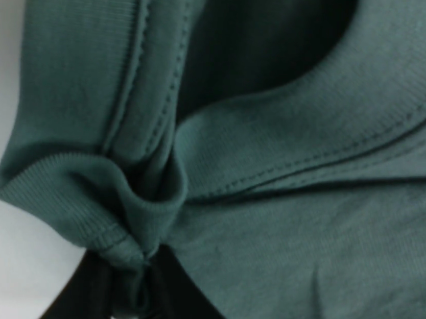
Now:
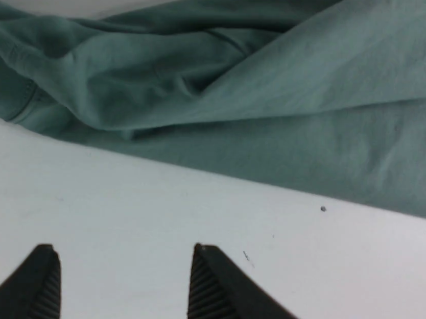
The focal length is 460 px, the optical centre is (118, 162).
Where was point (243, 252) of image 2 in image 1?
out of view
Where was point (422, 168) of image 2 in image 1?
out of view
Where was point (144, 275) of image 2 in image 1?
out of view
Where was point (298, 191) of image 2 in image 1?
out of view
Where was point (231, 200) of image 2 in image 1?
out of view
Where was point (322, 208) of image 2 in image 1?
out of view
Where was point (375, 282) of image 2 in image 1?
out of view
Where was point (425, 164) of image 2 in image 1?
out of view
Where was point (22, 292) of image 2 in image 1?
on the gripper
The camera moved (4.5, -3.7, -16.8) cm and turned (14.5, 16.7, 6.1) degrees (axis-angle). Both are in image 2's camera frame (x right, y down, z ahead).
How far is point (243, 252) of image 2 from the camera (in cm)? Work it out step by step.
In image 1: out of view, so can't triangulate
Estimated depth ≈ 30.0 cm
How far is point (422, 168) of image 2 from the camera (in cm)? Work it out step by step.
In image 1: out of view, so can't triangulate
Estimated depth ≈ 30.7 cm
